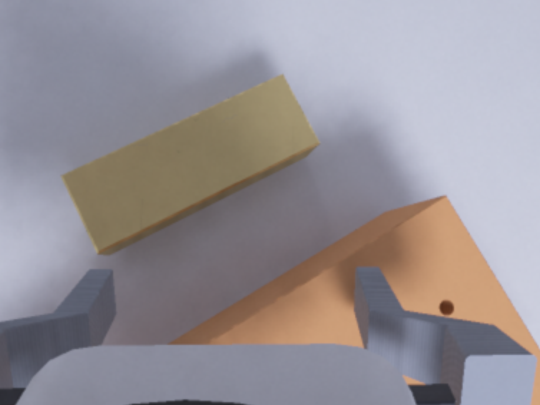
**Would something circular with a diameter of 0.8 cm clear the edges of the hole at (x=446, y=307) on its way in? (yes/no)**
no

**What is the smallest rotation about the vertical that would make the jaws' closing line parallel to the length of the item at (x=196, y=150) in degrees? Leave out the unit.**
27

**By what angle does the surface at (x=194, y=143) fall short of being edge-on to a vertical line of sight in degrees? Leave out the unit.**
90

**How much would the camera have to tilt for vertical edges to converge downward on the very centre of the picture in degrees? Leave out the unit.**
10

